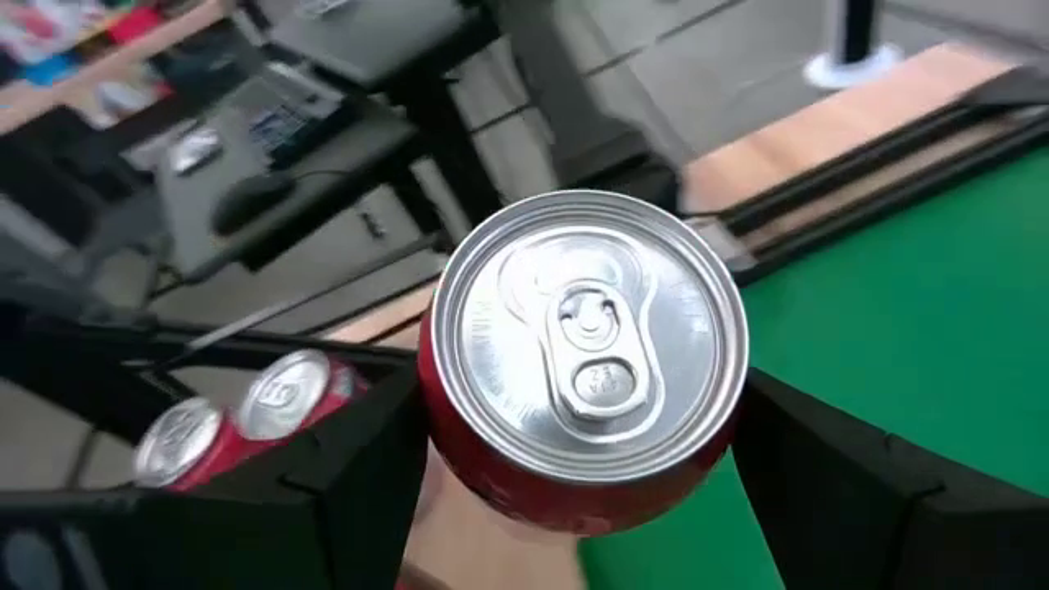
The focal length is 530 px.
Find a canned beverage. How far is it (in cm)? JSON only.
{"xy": [584, 338], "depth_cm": 8.8}
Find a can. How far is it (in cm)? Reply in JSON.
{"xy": [194, 448], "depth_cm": 26.8}
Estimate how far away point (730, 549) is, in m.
0.307
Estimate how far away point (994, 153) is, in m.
0.413
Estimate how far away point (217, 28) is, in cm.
179.1
